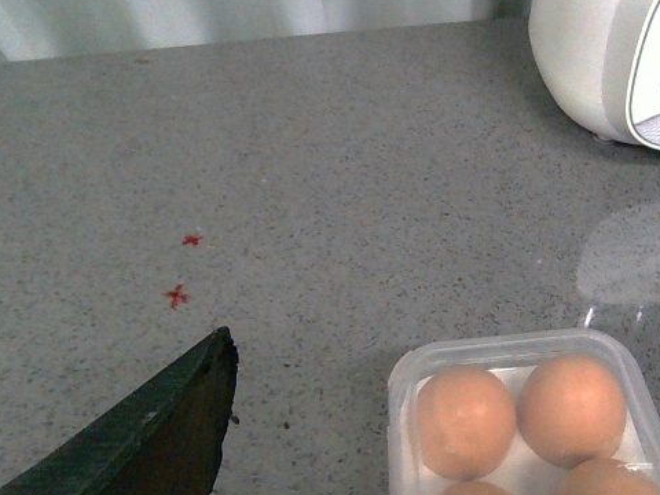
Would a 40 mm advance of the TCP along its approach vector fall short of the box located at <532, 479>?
yep

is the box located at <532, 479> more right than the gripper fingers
yep

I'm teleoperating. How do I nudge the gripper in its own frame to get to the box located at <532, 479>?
right: 38 mm, down: 117 mm and forward: 57 mm

